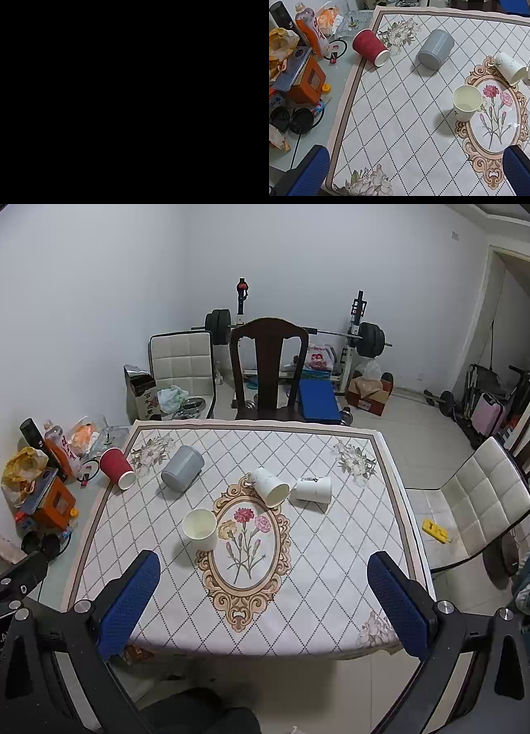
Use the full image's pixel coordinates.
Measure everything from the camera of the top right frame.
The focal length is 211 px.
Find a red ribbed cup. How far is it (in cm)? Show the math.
Location: (371, 46)
Edges: (356, 35), (387, 61)
Apparent size = sqrt((387 - 356)^2 + (61 - 35)^2) = 40 px
True size ≈ 13.0 cm
Distance from the camera = focal length * true size / apparent size = 211 * 13.0 / 40 = 68.6 cm
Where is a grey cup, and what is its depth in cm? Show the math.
Location: (435, 54)
Edges: (424, 67), (447, 32)
Apparent size = sqrt((447 - 424)^2 + (67 - 32)^2) = 42 px
True size ≈ 12.6 cm
Distance from the camera = focal length * true size / apparent size = 211 * 12.6 / 42 = 63.3 cm
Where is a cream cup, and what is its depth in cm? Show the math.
Location: (467, 102)
Edges: (452, 103), (482, 103)
Apparent size = 482 - 452 = 30 px
True size ≈ 7.1 cm
Distance from the camera = focal length * true size / apparent size = 211 * 7.1 / 30 = 49.9 cm
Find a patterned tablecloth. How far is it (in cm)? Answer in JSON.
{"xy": [400, 147], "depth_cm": 52.5}
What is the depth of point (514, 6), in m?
1.595
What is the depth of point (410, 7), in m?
0.827
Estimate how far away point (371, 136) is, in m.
0.545
